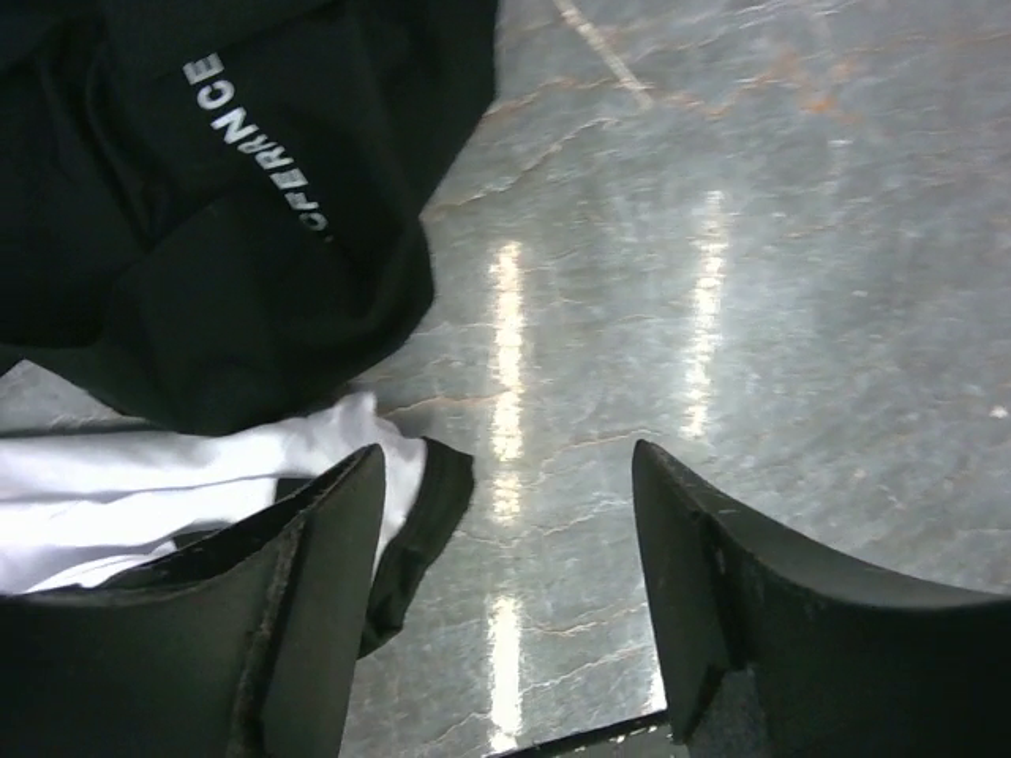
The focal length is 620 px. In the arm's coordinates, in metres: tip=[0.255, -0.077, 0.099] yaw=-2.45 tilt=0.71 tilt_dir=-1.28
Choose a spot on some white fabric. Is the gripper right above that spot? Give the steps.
White fabric: pixel (97, 506)
Going straight down, the gripper lands at: (434, 378)
Error right in the picture ≈ -0.110 m
Error up in the picture ≈ -0.027 m
Picture right, in the arm's axes = (cos(yaw), sin(yaw)) = (cos(-2.45), sin(-2.45)) = (-0.770, -0.638)
Picture up, in the arm's axes = (-sin(yaw), cos(yaw)) = (0.638, -0.770)
Move = error right × picture right + error up × picture up = -0.110 × (-0.770, -0.638) + (-0.027) × (0.638, -0.770) = (0.067, 0.091) m
Goal = tip + move = (0.255, -0.077) + (0.067, 0.091) = (0.322, 0.014) m
Length of the move = √(0.067² + 0.091²) = 0.113 m
Lined up (within 0.02 m)? 0.113 ≥ 0.02, so no
